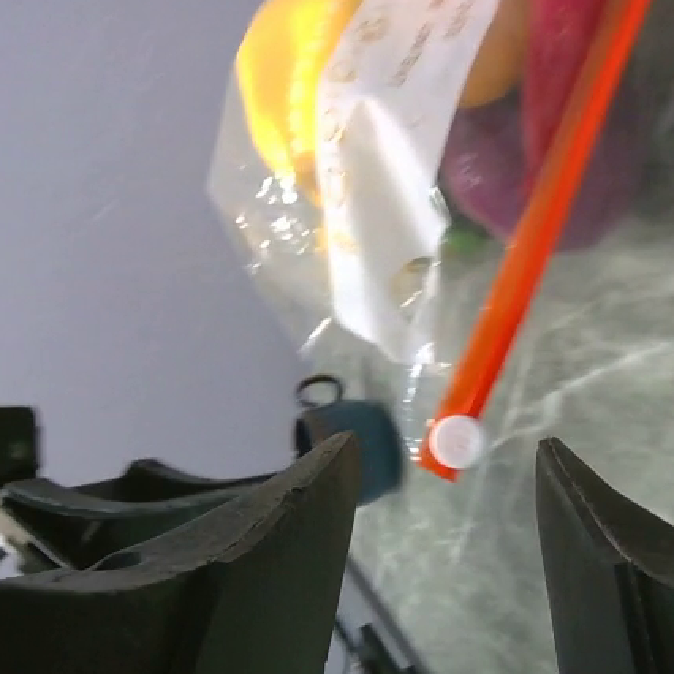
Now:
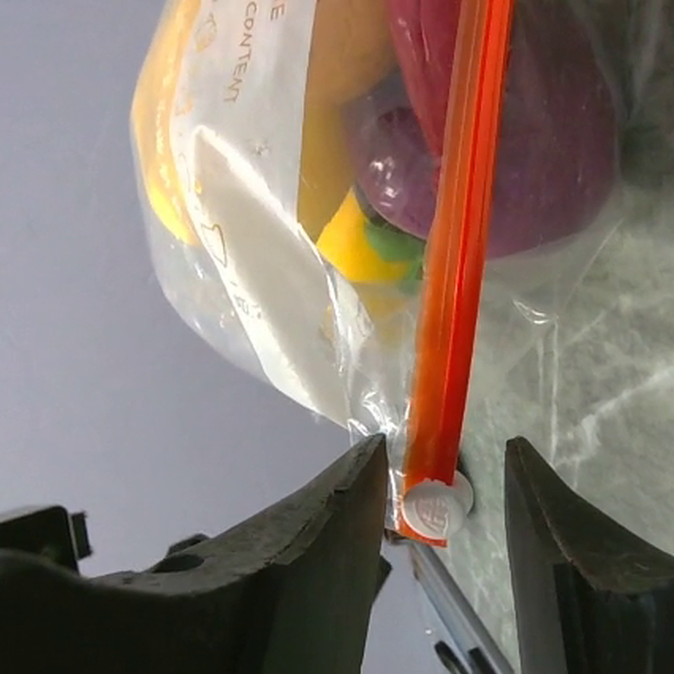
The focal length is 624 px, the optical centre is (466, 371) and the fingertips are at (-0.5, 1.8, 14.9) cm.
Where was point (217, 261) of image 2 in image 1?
[329, 201]
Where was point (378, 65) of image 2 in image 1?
[498, 89]
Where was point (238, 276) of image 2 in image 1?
[347, 217]
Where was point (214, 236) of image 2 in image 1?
[337, 180]
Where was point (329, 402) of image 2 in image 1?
[388, 343]
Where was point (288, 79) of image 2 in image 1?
[449, 82]
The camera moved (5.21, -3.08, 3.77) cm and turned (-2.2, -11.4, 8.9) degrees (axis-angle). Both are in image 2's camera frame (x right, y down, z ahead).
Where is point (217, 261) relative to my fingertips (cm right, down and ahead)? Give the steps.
Same point in image 1: (329, 201)
Lens distortion: small
Without the rotation = (329, 201) rotated by (2.2, 11.4, -8.9) degrees = (428, 193)
Disparity in x = 428 - 217 = 211 px
Pixels from centre = 428 - 466 = -38 px
Depth = (focal length * move right - pixels from centre * move ahead) / disparity = (624 * 5.21 - (-38) * 3.77) / 211 = (3251.04 - (-143.26)) / 211 = 3394.3 / 211 = 16.1 cm
Right of the camera = (x - centre x) * depth / focal length = (217 - 466) * 16.1 / 624 = -6.4 cm
Down from the camera = (y - centre y) * depth / focal length = (261 - 371) * 16.1 / 624 = -2.8 cm
From the fingertips = (right, down, depth) - fingertips = (-6.4, -2.8, 16.1) - (-0.5, 1.8, 14.9) = (-5.9, -4.6, 1.2) cm
Between the fingers? no
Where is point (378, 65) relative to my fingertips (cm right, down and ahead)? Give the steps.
Same point in image 1: (498, 89)
Lens distortion: small
Without the rotation = (498, 89) rotated by (2.2, 11.4, -8.9) degrees = (578, 41)
Disparity in x = 578 - 378 = 200 px
Pixels from centre = 578 - 466 = 112 px
Depth = (focal length * move right - pixels from centre * move ahead) / disparity = (624 * 5.21 - 112 * 3.77) / 200 = (3251.04 - 422.24) / 200 = 2828.8 / 200 = 14.1 cm
Right of the camera = (x - centre x) * depth / focal length = (378 - 466) * 14.1 / 624 = -2.0 cm
Down from the camera = (y - centre y) * depth / focal length = (65 - 371) * 14.1 / 624 = -6.9 cm
From the fingertips = (right, down, depth) - fingertips = (-2.0, -6.9, 14.1) - (-0.5, 1.8, 14.9) = (-1.5, -8.7, -0.8) cm
Between the fingers? no
